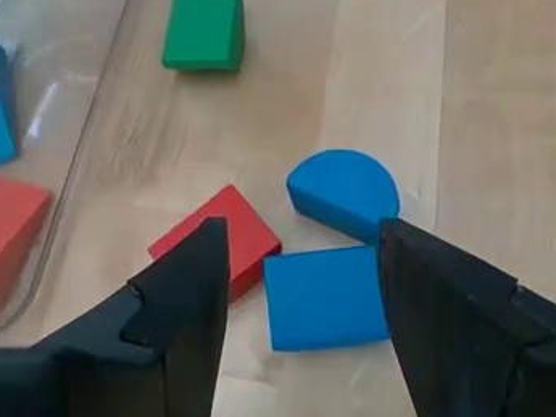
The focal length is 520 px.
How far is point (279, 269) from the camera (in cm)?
16.9
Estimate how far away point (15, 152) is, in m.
0.23
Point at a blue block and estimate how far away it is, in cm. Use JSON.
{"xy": [324, 306], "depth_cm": 16.2}
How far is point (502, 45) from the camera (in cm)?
21.3
